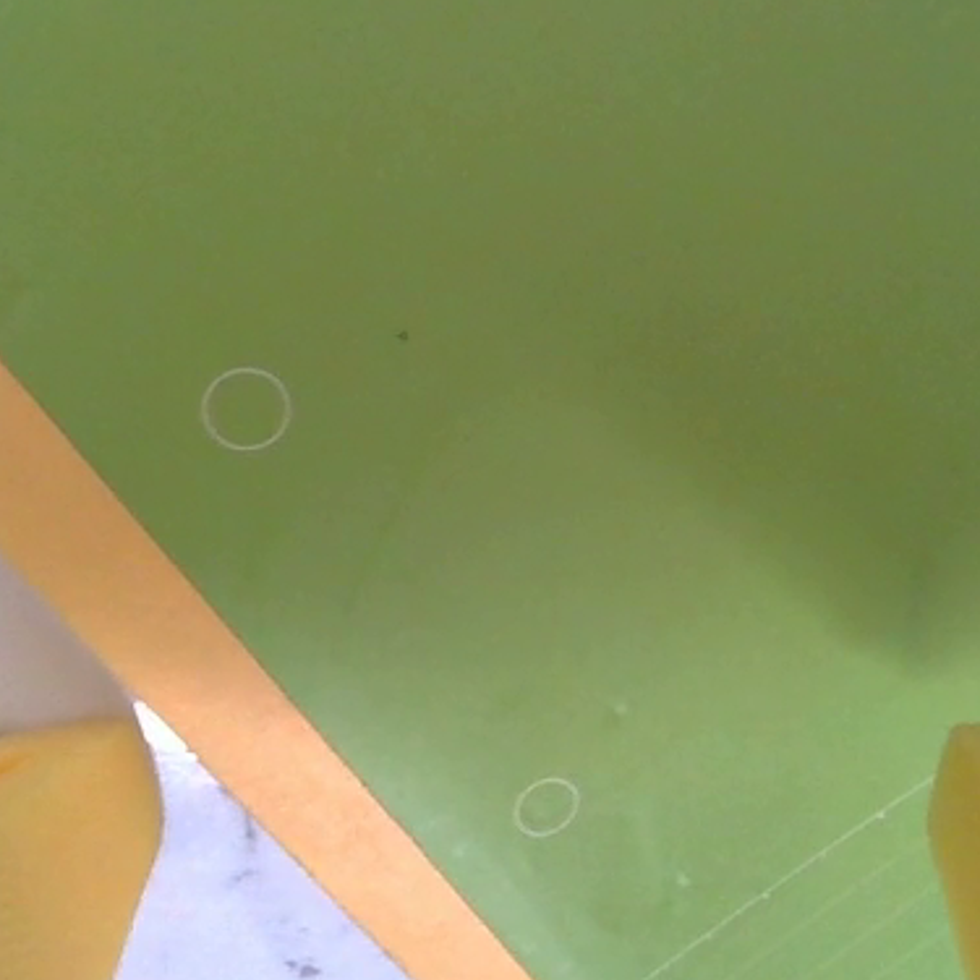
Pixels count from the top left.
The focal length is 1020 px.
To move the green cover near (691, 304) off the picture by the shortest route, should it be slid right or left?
Right

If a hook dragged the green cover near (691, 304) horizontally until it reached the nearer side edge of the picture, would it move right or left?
Right

